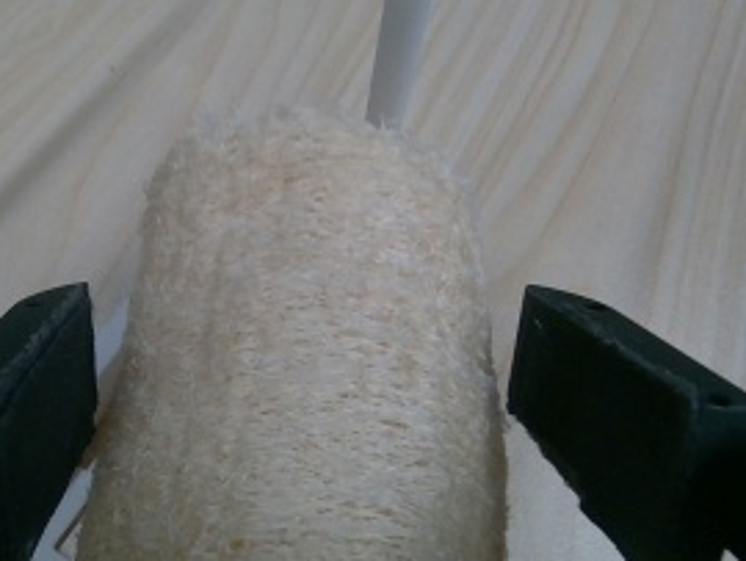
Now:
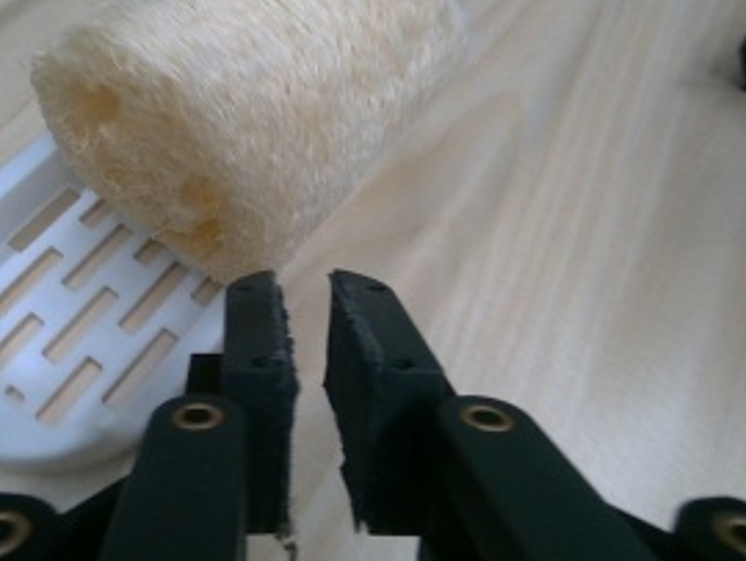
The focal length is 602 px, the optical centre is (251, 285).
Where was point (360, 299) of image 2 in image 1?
on the gripper
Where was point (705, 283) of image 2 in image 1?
out of view
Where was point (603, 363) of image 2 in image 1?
out of view
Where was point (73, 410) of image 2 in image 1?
out of view
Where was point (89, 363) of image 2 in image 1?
out of view
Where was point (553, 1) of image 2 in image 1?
[622, 134]
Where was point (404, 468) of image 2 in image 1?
on the gripper
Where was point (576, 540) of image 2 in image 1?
on the gripper
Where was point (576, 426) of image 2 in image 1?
out of view
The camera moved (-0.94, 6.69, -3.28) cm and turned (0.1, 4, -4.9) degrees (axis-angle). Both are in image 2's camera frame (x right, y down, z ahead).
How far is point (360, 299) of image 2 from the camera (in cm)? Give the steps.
In image 1: it moves with the camera, so can't triangulate
Depth ≈ 9.5 cm
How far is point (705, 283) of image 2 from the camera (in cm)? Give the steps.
In image 1: out of view, so can't triangulate
Depth ≈ 16.1 cm
